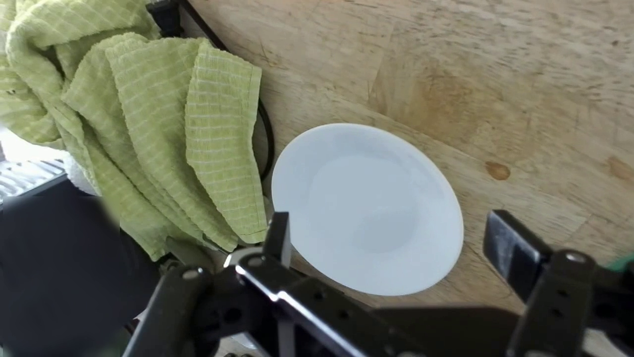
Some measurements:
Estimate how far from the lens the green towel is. 32.9 cm.
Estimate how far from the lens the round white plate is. 31.6 cm.
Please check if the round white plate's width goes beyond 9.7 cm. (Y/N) Y.
